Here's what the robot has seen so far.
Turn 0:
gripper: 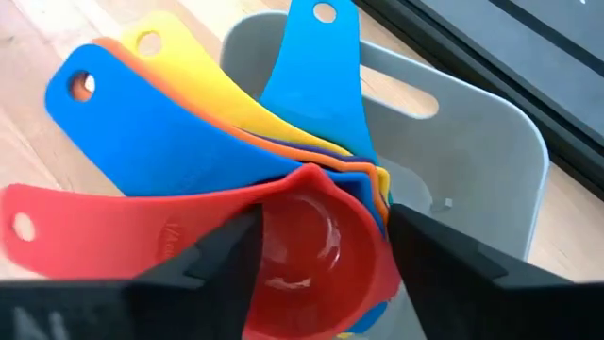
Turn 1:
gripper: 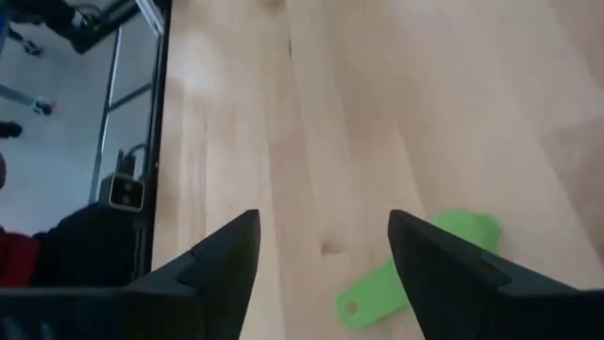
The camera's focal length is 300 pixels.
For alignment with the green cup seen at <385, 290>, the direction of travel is right.
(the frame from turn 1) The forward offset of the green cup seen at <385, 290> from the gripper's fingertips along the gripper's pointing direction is 0.094 m.
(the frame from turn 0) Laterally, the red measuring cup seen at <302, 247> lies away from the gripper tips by 0.010 m left.
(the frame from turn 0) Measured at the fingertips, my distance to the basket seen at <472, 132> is 0.079 m.
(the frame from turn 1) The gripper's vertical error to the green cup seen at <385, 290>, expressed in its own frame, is 0.116 m down.
